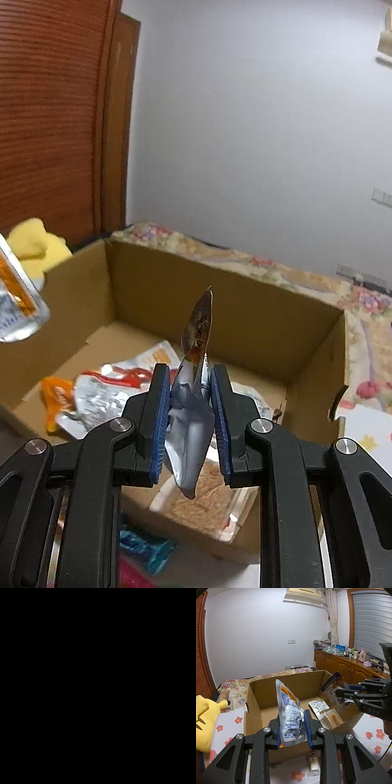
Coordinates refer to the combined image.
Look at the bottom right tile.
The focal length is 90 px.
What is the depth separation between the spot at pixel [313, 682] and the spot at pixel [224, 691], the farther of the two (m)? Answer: 0.489 m
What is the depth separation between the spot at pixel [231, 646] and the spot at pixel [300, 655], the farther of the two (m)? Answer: 0.675 m
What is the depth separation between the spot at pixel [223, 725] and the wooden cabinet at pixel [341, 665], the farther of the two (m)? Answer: 1.196 m
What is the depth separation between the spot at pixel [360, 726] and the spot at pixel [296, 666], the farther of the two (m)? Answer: 1.957 m
